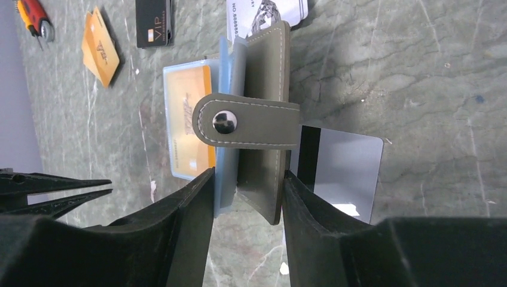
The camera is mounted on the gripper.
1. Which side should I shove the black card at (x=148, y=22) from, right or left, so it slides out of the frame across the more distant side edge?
Left.
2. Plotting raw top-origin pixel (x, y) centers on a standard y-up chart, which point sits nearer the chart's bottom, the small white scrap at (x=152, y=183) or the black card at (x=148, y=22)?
The black card.
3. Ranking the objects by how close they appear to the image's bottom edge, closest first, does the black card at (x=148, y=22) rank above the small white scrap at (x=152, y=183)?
No.
